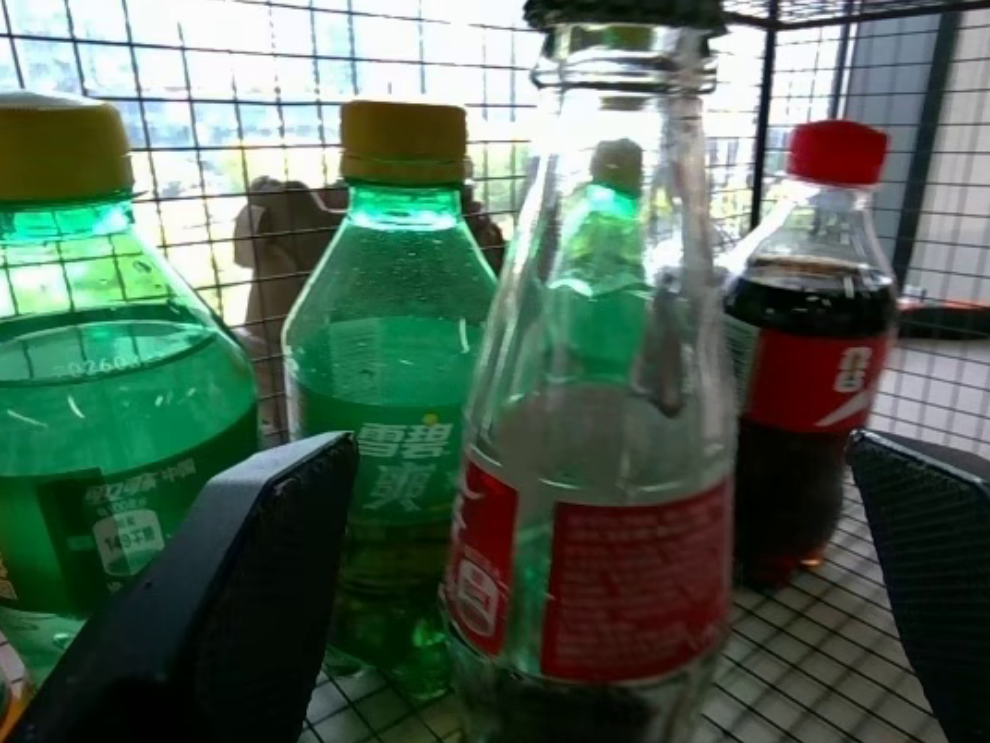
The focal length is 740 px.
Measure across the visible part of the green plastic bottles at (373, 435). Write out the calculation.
Real size ~ 14.7 cm
Edges: (347, 659), (414, 104)
Size in pixels = sqrt((414 - 347)**2 + (659 - 104)**2) = 559 px
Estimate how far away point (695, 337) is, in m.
0.117
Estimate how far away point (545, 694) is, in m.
0.124
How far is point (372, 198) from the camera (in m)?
0.174
